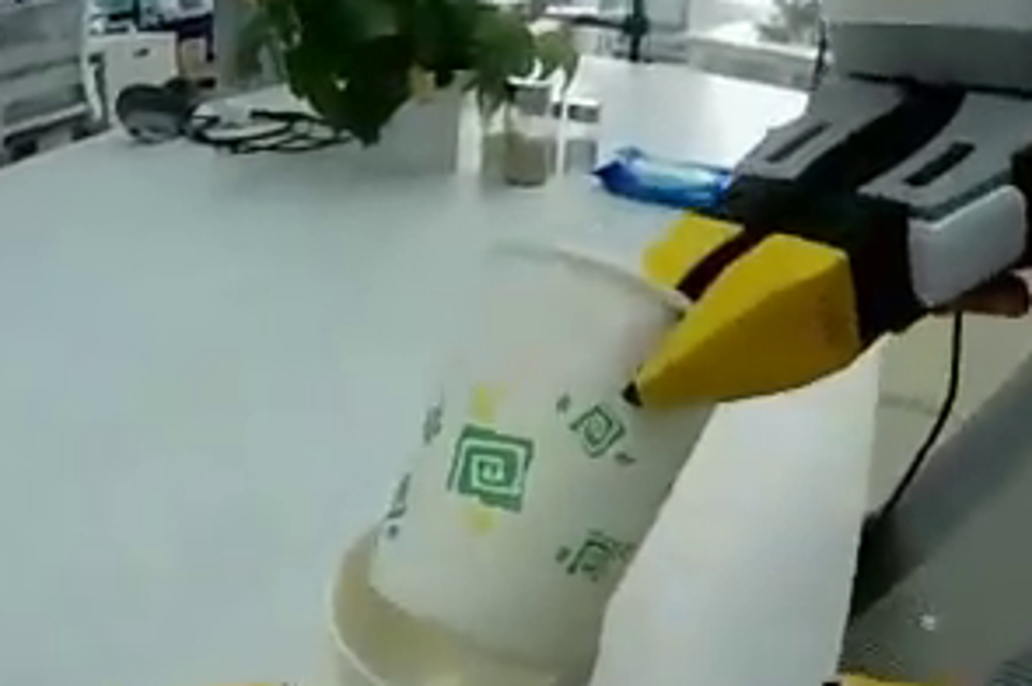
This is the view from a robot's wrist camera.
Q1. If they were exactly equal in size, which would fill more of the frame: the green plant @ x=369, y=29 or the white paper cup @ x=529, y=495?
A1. The white paper cup.

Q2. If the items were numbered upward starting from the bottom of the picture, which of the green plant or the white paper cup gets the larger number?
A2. The green plant.

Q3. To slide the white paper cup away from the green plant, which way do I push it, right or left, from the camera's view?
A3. Right.

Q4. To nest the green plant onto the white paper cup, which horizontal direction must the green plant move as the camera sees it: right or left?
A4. Right.

